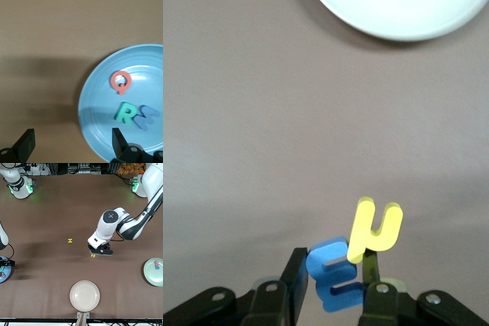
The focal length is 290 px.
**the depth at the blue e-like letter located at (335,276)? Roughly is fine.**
Around 15 cm.

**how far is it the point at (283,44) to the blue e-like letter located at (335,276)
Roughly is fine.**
roughly 22 cm

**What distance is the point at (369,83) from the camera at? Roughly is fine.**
28 cm, roughly.

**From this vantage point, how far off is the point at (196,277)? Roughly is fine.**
Close to 28 cm.

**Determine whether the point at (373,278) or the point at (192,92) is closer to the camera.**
Closer: the point at (373,278)

